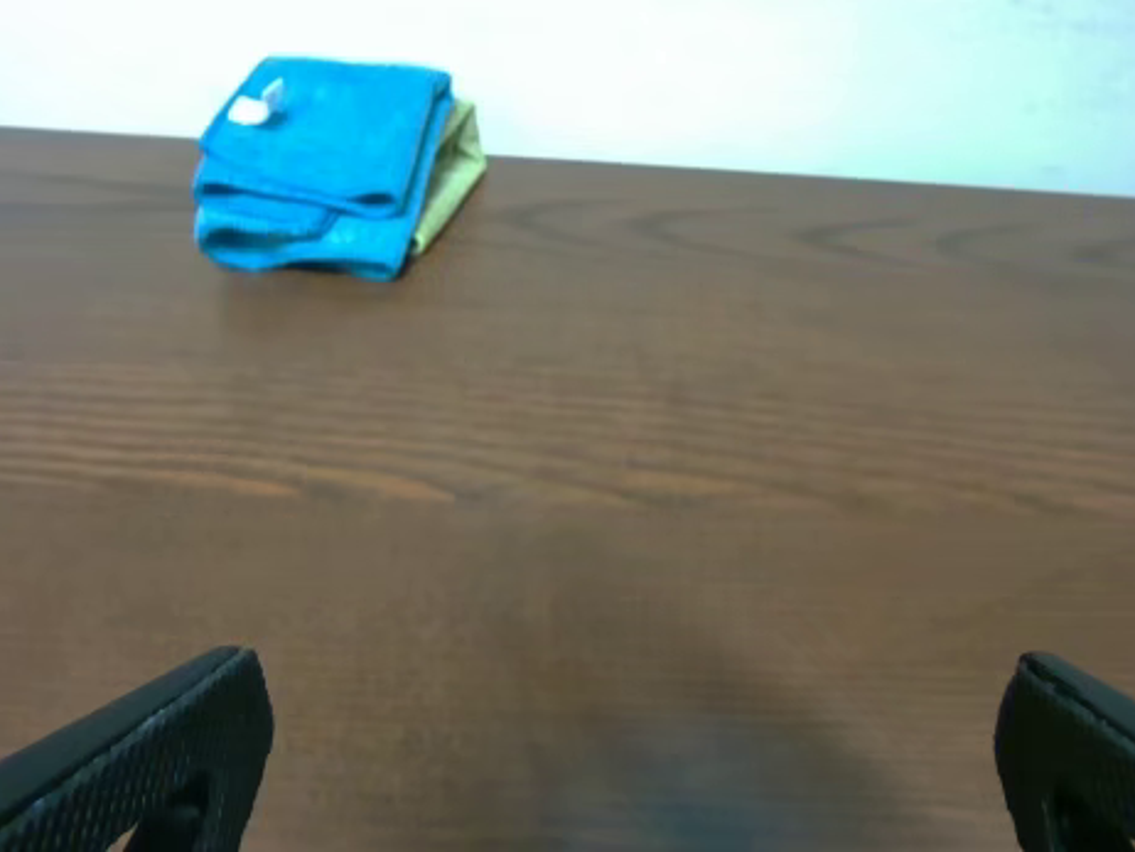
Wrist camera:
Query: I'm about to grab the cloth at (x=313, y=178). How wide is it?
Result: 12.0 centimetres.
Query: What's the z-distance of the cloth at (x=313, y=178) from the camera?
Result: 43.5 centimetres.
